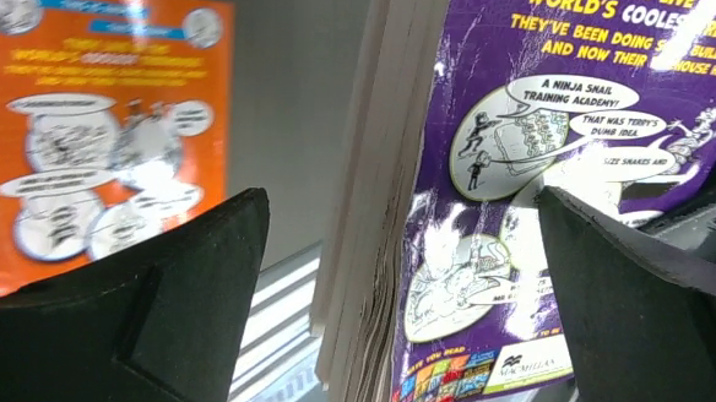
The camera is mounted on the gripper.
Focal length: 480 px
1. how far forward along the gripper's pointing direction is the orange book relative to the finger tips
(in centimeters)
7.9 cm
